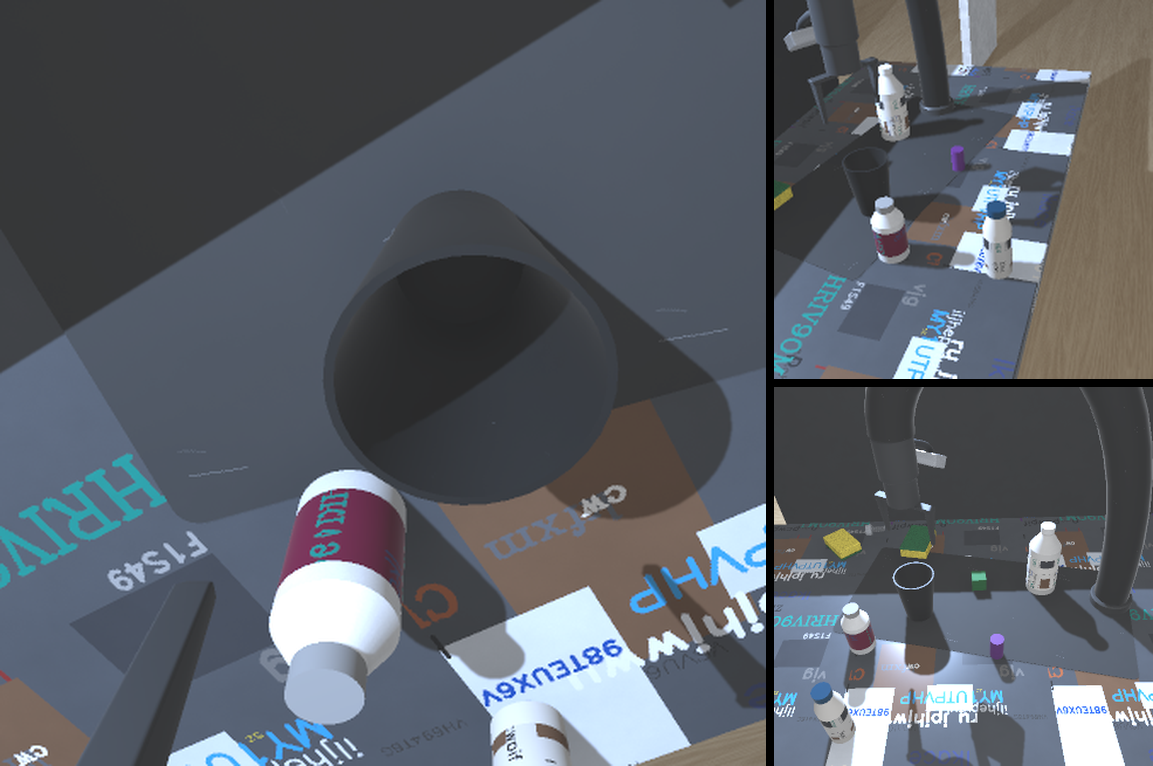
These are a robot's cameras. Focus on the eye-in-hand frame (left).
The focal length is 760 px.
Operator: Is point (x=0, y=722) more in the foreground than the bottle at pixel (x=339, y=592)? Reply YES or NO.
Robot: NO
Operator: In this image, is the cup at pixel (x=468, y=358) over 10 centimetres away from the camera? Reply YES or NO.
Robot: YES
